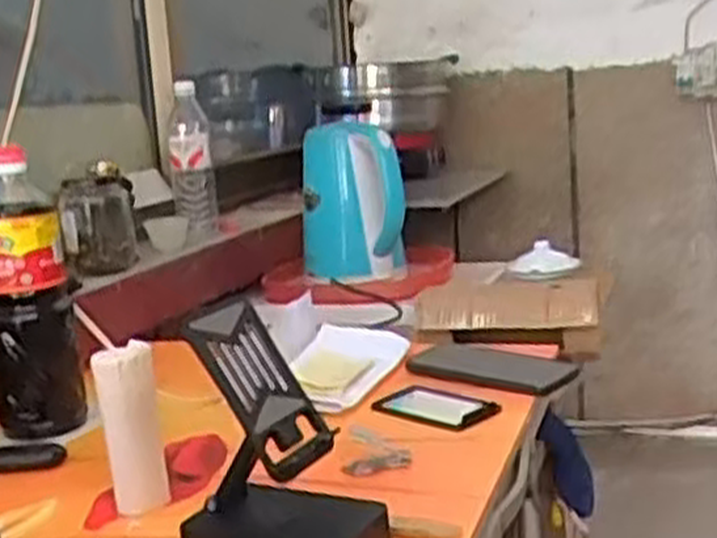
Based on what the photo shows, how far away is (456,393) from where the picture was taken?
0.964 m

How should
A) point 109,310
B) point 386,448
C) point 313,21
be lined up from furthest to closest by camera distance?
1. point 313,21
2. point 109,310
3. point 386,448

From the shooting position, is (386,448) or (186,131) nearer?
(386,448)

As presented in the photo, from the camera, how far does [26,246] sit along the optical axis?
910 mm

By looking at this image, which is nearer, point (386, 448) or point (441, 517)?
point (441, 517)

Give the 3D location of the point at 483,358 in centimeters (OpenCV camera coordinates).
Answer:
(12.9, 9.3, 104.3)

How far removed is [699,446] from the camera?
202.1cm

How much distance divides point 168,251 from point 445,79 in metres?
0.743

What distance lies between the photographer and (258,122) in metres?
2.031

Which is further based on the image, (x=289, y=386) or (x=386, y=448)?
(x=386, y=448)

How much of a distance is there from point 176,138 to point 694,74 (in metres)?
0.868

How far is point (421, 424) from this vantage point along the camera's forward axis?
894mm

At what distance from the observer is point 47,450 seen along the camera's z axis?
0.886 metres

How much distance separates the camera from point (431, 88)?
196.6cm

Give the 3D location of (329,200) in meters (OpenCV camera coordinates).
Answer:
(-0.045, -0.107, 1.564)

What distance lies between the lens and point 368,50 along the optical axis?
2.646 meters

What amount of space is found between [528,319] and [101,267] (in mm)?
524

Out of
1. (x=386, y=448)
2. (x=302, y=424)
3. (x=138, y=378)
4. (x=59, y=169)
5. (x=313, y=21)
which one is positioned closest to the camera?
(x=302, y=424)

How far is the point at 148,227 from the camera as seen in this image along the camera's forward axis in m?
1.425

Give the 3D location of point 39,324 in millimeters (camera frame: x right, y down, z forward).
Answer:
(-292, 51, 935)

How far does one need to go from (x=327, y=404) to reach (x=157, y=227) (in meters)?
0.581

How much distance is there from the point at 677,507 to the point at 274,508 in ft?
4.166

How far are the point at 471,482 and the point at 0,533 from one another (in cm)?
35.0
